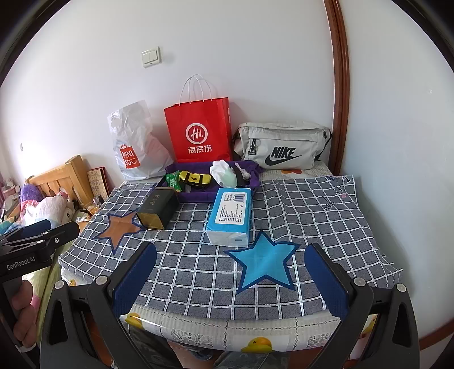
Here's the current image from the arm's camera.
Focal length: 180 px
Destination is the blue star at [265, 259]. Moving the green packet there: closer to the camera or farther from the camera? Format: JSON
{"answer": "closer"}
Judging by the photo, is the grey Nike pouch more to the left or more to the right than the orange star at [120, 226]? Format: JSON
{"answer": "right"}
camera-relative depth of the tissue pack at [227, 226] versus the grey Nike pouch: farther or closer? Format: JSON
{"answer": "closer"}
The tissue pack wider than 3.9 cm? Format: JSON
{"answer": true}
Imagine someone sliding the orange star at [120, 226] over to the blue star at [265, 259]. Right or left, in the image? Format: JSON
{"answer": "right"}
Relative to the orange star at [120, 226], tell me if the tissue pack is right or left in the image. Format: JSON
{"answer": "right"}
